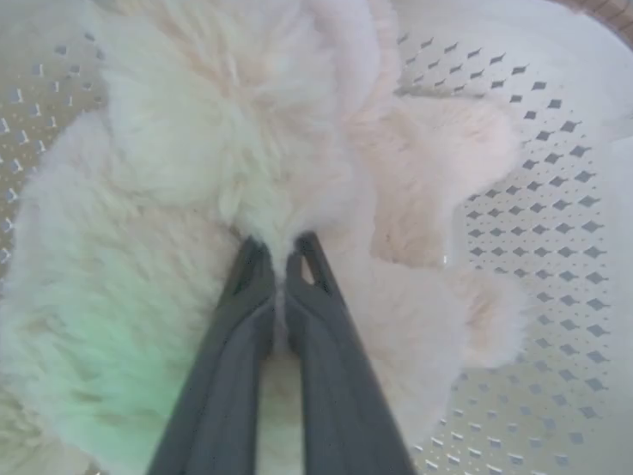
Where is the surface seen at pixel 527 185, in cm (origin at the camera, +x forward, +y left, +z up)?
(23.0, -11.3, 2.8)

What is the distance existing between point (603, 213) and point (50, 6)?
25.0cm

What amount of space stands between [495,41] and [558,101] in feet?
0.143

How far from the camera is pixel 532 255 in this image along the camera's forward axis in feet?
0.773

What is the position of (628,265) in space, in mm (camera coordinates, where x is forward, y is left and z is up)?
(195, -141, -13)

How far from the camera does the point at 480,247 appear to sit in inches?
10.40

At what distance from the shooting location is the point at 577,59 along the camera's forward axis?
0.183 meters

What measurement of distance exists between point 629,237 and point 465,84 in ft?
0.336

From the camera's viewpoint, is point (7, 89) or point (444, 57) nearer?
point (7, 89)

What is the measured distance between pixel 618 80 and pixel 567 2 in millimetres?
41

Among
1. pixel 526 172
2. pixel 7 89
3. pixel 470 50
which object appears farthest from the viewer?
pixel 526 172

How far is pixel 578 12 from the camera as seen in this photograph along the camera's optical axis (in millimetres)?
170

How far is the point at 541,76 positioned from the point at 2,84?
0.229 metres

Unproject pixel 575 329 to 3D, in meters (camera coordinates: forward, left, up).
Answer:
(0.214, -0.127, -0.045)

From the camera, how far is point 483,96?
208 millimetres

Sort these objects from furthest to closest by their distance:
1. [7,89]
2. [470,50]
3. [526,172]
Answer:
[526,172]
[470,50]
[7,89]

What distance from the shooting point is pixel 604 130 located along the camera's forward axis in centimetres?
19.4

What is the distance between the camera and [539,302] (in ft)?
0.757

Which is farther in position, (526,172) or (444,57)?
(526,172)

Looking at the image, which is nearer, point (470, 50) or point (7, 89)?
point (7, 89)

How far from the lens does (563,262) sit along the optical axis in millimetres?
222

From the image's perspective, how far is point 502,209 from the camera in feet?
0.807

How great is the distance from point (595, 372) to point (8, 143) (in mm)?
276
